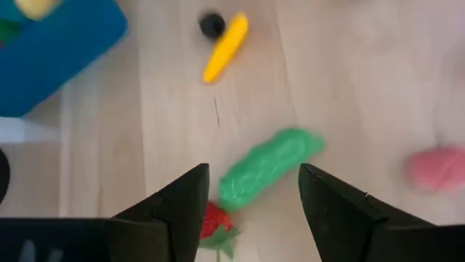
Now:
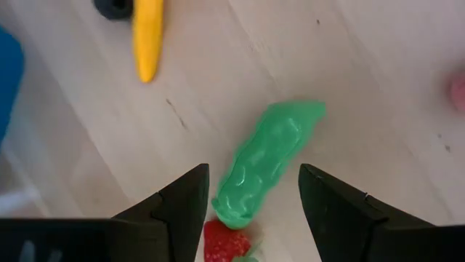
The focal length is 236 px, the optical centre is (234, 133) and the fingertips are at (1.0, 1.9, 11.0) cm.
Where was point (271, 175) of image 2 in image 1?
[272, 172]
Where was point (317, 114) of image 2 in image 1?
[318, 146]
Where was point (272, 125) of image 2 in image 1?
[286, 139]
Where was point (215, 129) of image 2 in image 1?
[240, 133]
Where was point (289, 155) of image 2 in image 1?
[288, 164]
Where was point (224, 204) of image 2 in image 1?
[230, 184]
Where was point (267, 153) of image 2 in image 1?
[273, 157]
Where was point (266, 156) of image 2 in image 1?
[271, 159]
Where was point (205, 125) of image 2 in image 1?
[235, 127]
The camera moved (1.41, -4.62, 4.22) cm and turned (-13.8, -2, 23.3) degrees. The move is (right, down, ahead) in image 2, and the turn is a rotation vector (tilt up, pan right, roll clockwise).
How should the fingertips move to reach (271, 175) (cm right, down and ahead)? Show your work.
In image 1: (272, 172)
Lens distortion: small
With the camera's turn undone = (272, 172) rotated by (13.8, 2, -23.3) degrees = (281, 96)
Shift in y = 96 - 175 = -79 px
Pixels from centre = 96 - 133 = -37 px
Depth = (focal length × move down - pixels from centre × move ahead) / shift = (236 × (-4.62) - (-37) × 4.22) / (-79) = (-1090.32 - (-156.14)) / (-79) = -934.18 / (-79) = 11.8 cm
Right of the camera = (x - centre x) × depth / focal length = (271 - 234) × 11.8 / 236 = 1.9 cm
Down from the camera = (y - centre y) × depth / focal length = (175 - 133) × 11.8 / 236 = 2.1 cm
From the fingertips = (right, down, depth) - fingertips = (1.9, 2.1, 11.8) - (1.0, 1.9, 11.0) = (0.9, 0.2, 0.8) cm
Would closing now pinch that exact spot? maybe
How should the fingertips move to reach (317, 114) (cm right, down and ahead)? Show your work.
In image 1: (318, 146)
Lens distortion: small
With the camera's turn undone = (318, 146) rotated by (13.8, 2, -23.3) degrees = (317, 52)
Shift in y = 52 - 114 = -62 px
Pixels from centre = 52 - 133 = -81 px
Depth = (focal length × move down - pixels from centre × move ahead) / shift = (236 × (-4.62) - (-81) × 4.22) / (-62) = (-1090.32 - (-341.82)) / (-62) = -748.5 / (-62) = 12.1 cm
Right of the camera = (x - centre x) × depth / focal length = (317 - 234) × 12.1 / 236 = 4.3 cm
Down from the camera = (y - centre y) × depth / focal length = (114 - 133) × 12.1 / 236 = -1.0 cm
From the fingertips = (right, down, depth) - fingertips = (4.3, -1.0, 12.1) - (1.0, 1.9, 11.0) = (3.3, -2.9, 1.1) cm
Would closing now pinch that exact spot? no
